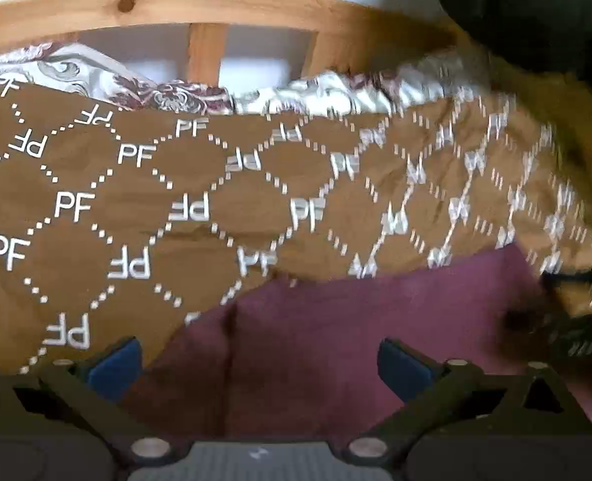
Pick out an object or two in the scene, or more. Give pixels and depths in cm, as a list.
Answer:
- brown bedspread (57,204): 24.4 cm
- maroon sweater (356,328): 27.2 cm
- wooden bed rail (157,11): 34.6 cm

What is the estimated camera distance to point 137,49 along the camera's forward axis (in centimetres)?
38.4

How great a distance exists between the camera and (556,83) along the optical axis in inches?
19.16

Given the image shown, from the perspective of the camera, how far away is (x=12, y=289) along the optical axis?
192 mm

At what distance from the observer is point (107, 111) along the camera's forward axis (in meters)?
0.305

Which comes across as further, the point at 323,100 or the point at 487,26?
the point at 323,100

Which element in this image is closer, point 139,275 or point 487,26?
point 139,275

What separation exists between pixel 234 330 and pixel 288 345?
0.127ft

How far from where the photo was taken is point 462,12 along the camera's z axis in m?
0.342

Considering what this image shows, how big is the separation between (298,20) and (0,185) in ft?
1.359

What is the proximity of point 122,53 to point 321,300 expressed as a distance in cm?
37.3

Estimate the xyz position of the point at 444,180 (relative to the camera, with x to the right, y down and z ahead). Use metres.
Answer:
(0.174, -0.070, 0.403)

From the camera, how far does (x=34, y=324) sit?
0.193 m

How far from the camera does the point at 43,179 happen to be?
0.798ft

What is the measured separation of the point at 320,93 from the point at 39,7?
1.201 ft

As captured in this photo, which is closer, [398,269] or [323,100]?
[398,269]

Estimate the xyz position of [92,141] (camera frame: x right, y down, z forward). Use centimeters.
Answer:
(-17.5, -8.8, 27.9)

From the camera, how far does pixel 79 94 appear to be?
0.942 feet
